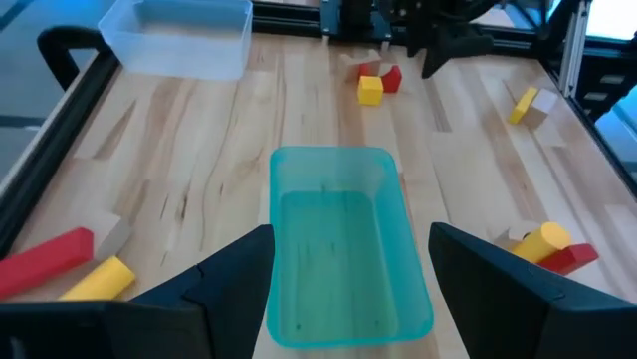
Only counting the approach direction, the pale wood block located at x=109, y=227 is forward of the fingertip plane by 16.5 cm.
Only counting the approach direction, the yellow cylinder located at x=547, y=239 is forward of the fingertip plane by 17.1 cm.
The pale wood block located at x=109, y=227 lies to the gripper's left.
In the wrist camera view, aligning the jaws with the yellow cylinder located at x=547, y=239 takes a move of 20.4 cm to the right and 9.9 cm down.
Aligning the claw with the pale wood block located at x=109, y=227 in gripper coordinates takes 20.6 cm to the left and 8.4 cm down.
